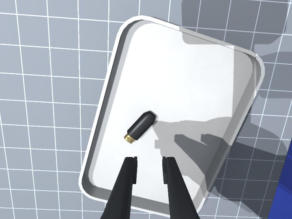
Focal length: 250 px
(1) Let me check the distance from the tray seen at column 183, row 105 to the plug seen at column 140, row 126. Report lengths in cm. Return JSON.
Solution: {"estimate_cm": 5.3}
(2) How far back from the lens is the tray seen at column 183, row 105? Report lengths in cm. Return JSON.
Solution: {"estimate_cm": 26.9}
(3) I want to know how far point column 77, row 192 is from point column 232, row 109. Report lengths in cm. Return JSON.
Solution: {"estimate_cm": 21.2}
